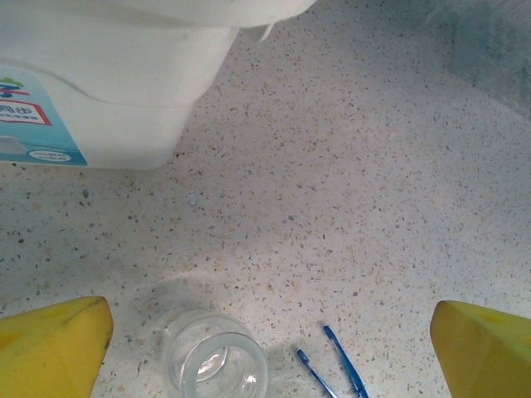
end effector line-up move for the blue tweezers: right by 58 mm, down by 133 mm
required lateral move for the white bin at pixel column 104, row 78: left
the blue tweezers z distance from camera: 216 mm
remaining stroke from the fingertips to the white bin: 33 mm
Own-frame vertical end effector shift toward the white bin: up
